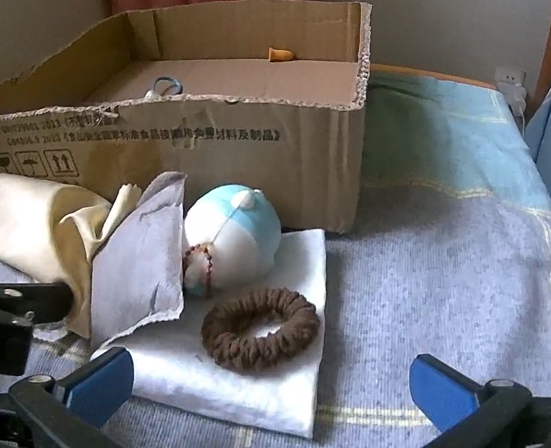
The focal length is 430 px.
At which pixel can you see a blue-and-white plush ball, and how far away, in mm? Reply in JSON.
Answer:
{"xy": [238, 233], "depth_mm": 188}

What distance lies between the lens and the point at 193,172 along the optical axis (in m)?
0.222

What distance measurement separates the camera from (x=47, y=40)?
55.9 centimetres

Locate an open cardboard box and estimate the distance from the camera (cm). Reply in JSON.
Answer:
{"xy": [200, 156], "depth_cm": 21.5}

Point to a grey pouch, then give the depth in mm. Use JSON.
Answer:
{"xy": [138, 262], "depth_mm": 184}

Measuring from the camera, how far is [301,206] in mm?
224

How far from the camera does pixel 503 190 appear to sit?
27.1cm

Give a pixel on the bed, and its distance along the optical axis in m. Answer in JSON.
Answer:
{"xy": [434, 262], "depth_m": 0.221}

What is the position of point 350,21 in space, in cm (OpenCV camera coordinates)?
(7.1, -19.4, 38.3)

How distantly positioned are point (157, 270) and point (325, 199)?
3.58 inches

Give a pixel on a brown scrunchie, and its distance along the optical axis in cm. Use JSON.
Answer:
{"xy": [261, 330], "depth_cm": 18.6}

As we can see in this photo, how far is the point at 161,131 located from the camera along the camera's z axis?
0.209m

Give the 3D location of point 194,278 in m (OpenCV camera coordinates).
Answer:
(-0.034, 0.023, 0.183)

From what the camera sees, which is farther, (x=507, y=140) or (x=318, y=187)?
(x=507, y=140)

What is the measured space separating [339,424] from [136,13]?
42.4 cm

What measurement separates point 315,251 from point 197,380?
0.088 m

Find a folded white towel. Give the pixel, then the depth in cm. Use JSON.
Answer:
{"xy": [282, 380], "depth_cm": 16.6}

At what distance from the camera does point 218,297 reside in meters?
0.194

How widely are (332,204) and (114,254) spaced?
0.360ft

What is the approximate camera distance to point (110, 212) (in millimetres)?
220

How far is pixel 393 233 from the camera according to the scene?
240 millimetres

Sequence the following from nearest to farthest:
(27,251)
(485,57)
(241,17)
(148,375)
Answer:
(148,375) → (27,251) → (241,17) → (485,57)

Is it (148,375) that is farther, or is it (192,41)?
(192,41)
